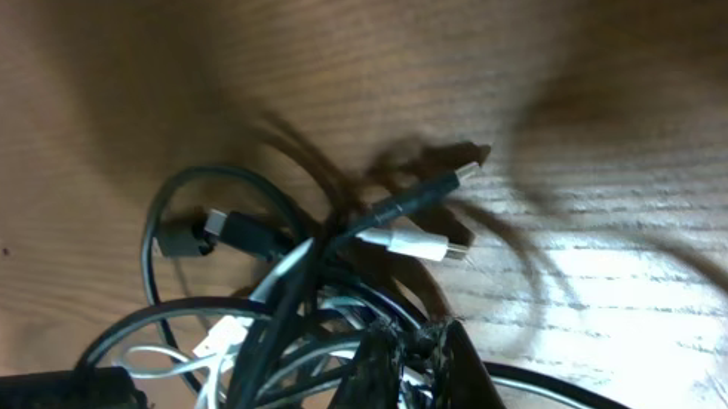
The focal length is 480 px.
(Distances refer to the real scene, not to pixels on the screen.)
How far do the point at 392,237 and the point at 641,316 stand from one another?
0.07 m

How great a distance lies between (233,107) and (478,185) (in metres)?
0.09

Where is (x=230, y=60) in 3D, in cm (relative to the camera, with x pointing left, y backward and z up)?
(4.5, -16.7, 4.9)

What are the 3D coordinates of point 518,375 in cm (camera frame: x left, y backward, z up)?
(-4.0, -12.3, -4.4)

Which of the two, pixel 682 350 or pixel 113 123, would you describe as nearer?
pixel 682 350

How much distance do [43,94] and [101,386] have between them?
15.8 centimetres

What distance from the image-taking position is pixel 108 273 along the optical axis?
252mm

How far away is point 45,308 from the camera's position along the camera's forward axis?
0.30 meters

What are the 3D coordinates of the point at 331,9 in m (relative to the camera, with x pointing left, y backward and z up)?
(0.009, -0.141, 0.057)

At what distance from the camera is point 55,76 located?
222 mm

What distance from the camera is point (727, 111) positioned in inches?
3.89

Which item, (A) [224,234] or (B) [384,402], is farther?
(A) [224,234]

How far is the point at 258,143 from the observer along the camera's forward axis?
17.3 centimetres

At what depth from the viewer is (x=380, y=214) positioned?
0.14 metres

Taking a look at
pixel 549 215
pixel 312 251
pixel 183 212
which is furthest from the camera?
pixel 183 212

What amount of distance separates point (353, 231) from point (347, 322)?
0.03 meters

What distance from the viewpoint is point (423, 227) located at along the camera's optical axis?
0.15 m

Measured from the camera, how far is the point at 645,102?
10.7 cm

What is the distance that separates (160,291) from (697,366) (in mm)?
215

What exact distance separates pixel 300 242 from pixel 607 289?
0.10 metres

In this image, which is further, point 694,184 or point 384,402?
point 694,184

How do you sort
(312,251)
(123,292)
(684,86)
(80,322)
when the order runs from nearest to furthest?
(684,86) → (312,251) → (123,292) → (80,322)

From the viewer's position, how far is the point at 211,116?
0.591 feet
